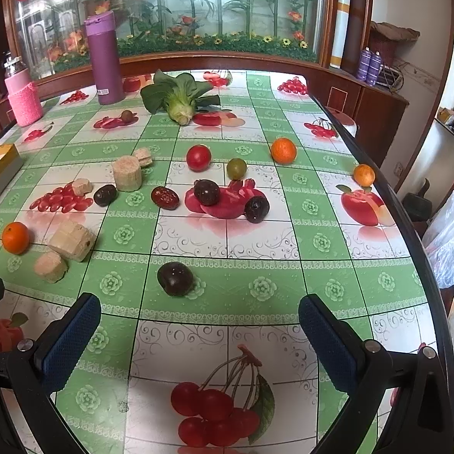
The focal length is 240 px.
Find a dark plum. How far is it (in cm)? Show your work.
Location: (175, 278)
Opposite edges: (165, 263), (186, 294)
Size in the image = √((186 − 165)² + (294 − 263)²) = 37 px
Physical size ≈ 2.8 cm
Distance from the camera = focal length × physical size ÷ size in the image = 240 × 2.8 ÷ 37 = 18.2 cm
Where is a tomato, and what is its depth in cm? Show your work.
Location: (198, 157)
Opposite edges: (194, 145), (203, 170)
Size in the image = √((203 − 194)² + (170 − 145)²) = 27 px
Physical size ≈ 3.2 cm
Distance from the camera = focal length × physical size ÷ size in the image = 240 × 3.2 ÷ 27 = 28.4 cm
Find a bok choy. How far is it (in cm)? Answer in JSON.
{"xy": [179, 97], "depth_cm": 35.0}
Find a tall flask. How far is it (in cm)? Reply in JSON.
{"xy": [105, 58], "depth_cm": 37.6}
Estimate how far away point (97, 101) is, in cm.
48.5
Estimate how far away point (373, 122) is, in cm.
100.8
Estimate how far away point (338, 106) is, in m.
1.054
